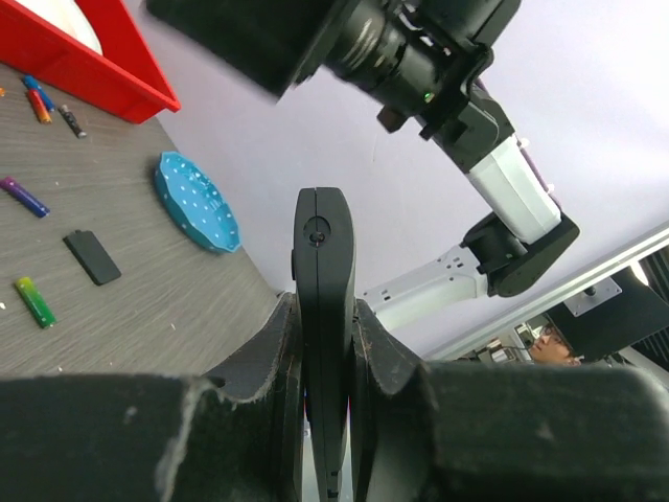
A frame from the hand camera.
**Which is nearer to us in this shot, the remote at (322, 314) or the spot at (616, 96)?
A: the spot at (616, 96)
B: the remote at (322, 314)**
B

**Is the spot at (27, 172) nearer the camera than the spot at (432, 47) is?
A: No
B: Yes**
A

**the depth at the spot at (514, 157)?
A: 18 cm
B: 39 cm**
B

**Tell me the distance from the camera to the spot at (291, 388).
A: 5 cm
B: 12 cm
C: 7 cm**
C

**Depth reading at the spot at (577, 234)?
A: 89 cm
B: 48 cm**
B

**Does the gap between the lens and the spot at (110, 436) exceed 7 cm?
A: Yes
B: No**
B

